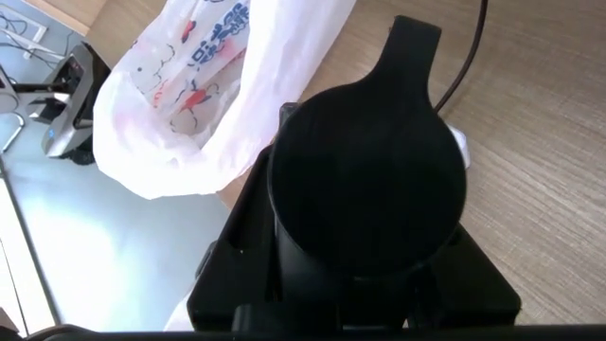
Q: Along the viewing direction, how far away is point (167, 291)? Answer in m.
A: Approx. 1.364 m.
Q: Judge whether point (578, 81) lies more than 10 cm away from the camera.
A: Yes.
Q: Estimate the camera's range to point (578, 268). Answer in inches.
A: Approx. 8.1 in.
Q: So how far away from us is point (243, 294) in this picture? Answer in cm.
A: Approx. 7.1 cm.
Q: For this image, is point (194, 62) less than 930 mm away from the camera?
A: Yes.
